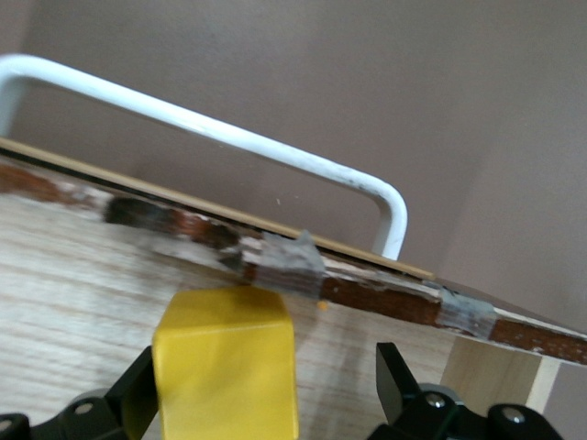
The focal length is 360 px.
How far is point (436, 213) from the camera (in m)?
0.299
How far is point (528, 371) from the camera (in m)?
0.149
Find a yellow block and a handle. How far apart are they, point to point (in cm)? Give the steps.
Yellow block: pixel (225, 353), depth ≈ 12.0 cm
Handle: pixel (19, 69), depth ≈ 12.0 cm
Offset in the image plane ≈ 11.9 cm
Depth offset = 12.0 - 12.0 = 0.0 cm
Distance = sqrt(offset in the image plane^2 + depth offset^2) = sqrt(11.9^2 + 0.0^2) = 11.9 cm
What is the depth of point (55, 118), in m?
0.241
